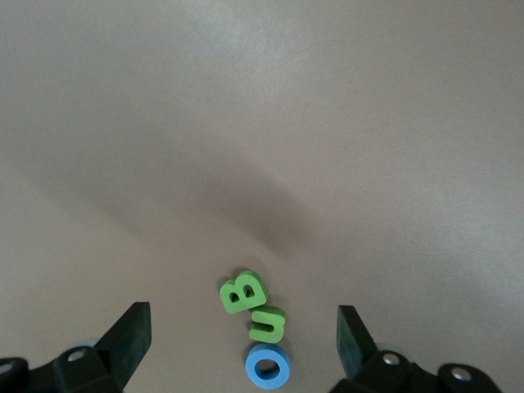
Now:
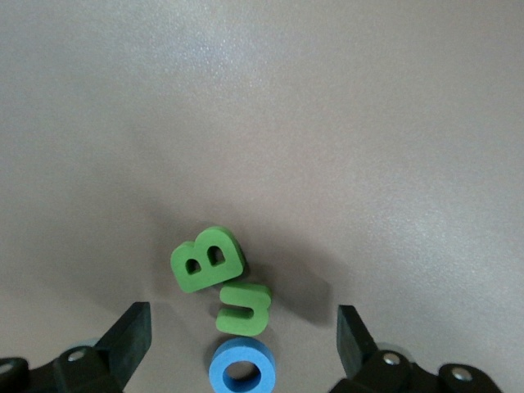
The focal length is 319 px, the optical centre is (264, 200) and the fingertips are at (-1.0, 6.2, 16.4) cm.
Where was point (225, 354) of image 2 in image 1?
[255, 354]
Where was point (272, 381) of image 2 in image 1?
[287, 374]
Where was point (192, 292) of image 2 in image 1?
[234, 313]
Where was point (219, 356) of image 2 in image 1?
[251, 355]
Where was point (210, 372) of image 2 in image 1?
[246, 365]
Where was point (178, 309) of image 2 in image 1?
[225, 323]
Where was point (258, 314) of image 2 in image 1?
[276, 329]
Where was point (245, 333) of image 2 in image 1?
[268, 341]
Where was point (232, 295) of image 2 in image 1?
[259, 317]
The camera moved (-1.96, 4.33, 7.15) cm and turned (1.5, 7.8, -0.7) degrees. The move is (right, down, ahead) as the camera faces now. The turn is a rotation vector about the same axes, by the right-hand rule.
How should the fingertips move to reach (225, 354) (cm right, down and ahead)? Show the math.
Same point in image 1: (255, 354)
Lens distortion: small
With the camera's turn undone = (255, 354) rotated by (-1.5, -7.8, 0.7) degrees = (209, 366)
Disparity in x = 209 - 225 = -16 px
Pixels from centre = 209 - 264 = -55 px
Depth = (focal length · move right - pixels from centre · move ahead) / disparity = (319 · (-1.96) - (-55) · 7.15) / (-16) = (-625.24 - (-393.25)) / (-16) = -231.99 / (-16) = 14.5 cm
Right of the camera = (x - centre x) · depth / focal length = (225 - 264) · 14.5 / 319 = -1.8 cm
Down from the camera = (y - centre y) · depth / focal length = (354 - 200) · 14.5 / 319 = 7.0 cm
From the fingertips = (right, down, depth) - fingertips = (-1.8, 7.0, 14.5) - (-1.0, 6.2, 16.4) = (-0.8, 0.8, -1.9) cm
Between the fingers? yes
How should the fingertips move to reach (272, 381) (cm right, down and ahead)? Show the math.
Same point in image 1: (287, 374)
Lens distortion: small
With the camera's turn undone = (287, 374) rotated by (-1.5, -7.8, 0.7) degrees = (241, 385)
Disparity in x = 241 - 272 = -31 px
Pixels from centre = 241 - 264 = -23 px
Depth = (focal length · move right - pixels from centre · move ahead) / disparity = (319 · (-1.96) - (-23) · 7.15) / (-31) = (-625.24 - (-164.45)) / (-31) = -460.79 / (-31) = 14.9 cm
Right of the camera = (x - centre x) · depth / focal length = (272 - 264) · 14.9 / 319 = 0.4 cm
Down from the camera = (y - centre y) · depth / focal length = (381 - 200) · 14.9 / 319 = 8.5 cm
From the fingertips = (right, down, depth) - fingertips = (0.4, 8.5, 14.9) - (-1.0, 6.2, 16.4) = (1.4, 2.3, -1.5) cm
Between the fingers? no
